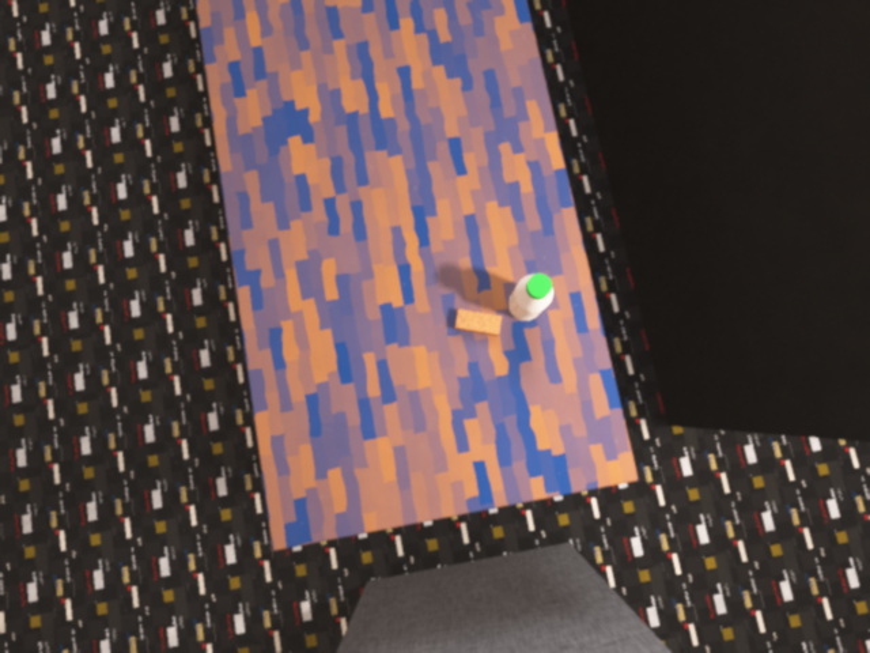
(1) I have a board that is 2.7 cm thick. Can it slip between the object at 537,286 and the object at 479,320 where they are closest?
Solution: No.
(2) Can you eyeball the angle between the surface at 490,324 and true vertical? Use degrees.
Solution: 89°.
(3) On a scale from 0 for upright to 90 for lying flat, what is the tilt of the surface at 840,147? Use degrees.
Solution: 0°.
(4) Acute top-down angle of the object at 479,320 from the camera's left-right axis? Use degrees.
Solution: 10°.
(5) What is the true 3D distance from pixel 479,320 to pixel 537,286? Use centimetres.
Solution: 13.1 cm.
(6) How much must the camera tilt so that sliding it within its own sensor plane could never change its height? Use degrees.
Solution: 8°.
